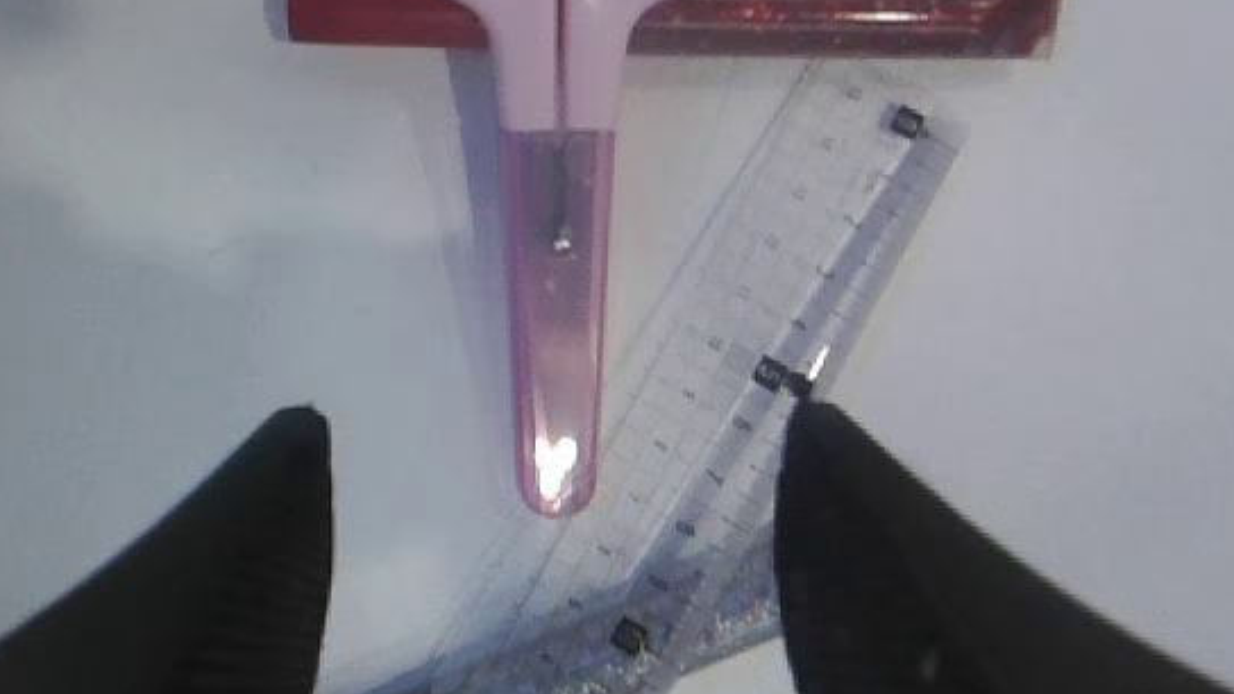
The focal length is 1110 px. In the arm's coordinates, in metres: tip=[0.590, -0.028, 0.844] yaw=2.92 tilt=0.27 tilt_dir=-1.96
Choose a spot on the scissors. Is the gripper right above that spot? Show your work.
Scissors: pixel (559, 26)
Going straight down, the gripper lands at: (533, 337)
Gap right in the image: about 0.004 m
Gap up in the image: about 0.052 m
Image right, in the arm's axes = (cos(yaw), sin(yaw)) = (cos(2.92), sin(2.92)) = (-0.976, 0.220)
Image up, in the arm's axes = (-sin(yaw), cos(yaw)) = (-0.220, -0.976)
Move = gap right * image right + gap up * image up = 0.004 * (-0.976, 0.220) + 0.052 * (-0.220, -0.976) = (-0.015, -0.050) m
New position = tip + move = (0.590, -0.028) + (-0.015, -0.050) = (0.575, -0.078) m
Distance to move = sqrt((-0.015)^2 + (-0.050)^2) = 0.052 m
Lined up (within 0.02 m)? 0.052 >= 0.02, so no
